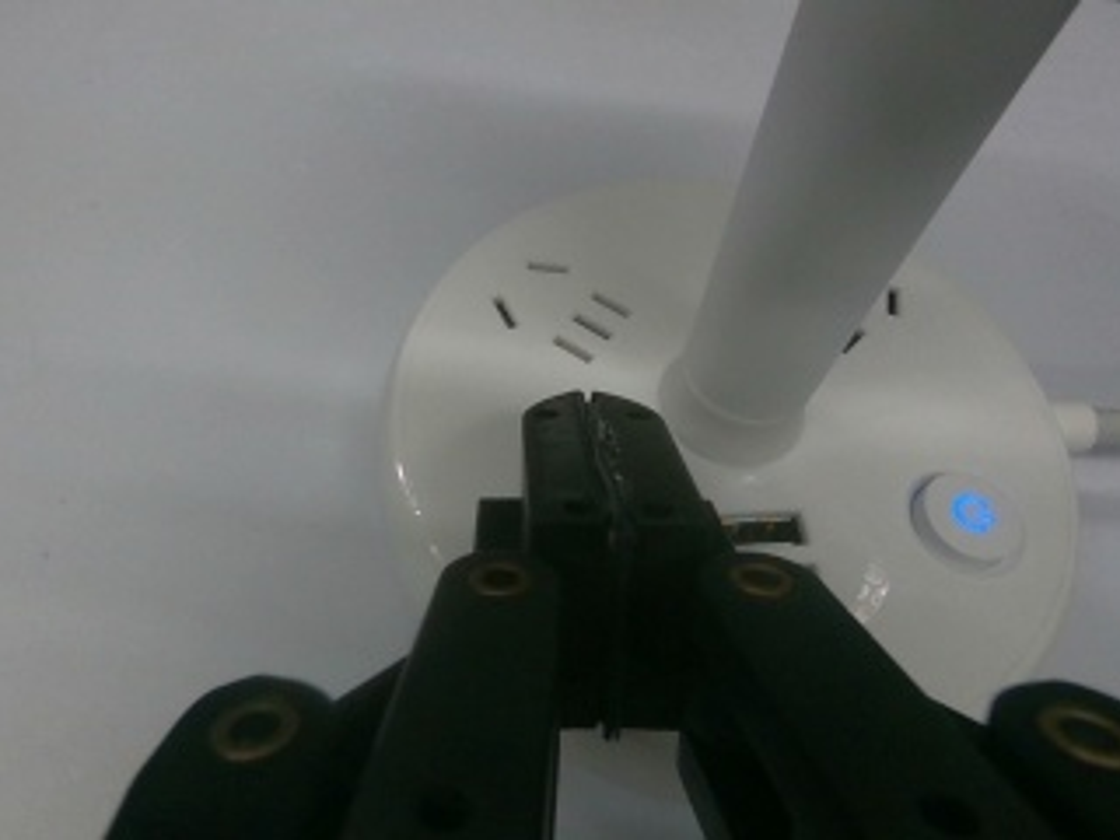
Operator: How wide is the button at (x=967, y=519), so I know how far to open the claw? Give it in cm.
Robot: 1.7 centimeters
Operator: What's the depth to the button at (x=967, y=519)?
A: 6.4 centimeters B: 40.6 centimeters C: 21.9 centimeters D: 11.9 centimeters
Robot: D
